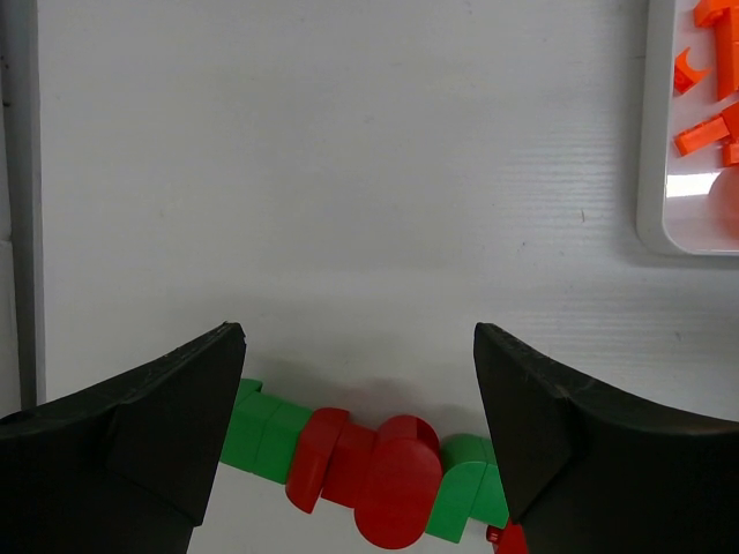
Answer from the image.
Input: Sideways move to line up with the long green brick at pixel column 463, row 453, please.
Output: right by 0.054 meters
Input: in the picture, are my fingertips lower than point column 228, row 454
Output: no
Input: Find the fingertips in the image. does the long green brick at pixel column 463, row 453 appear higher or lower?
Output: lower
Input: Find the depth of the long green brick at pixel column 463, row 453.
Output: about 0.241 meters
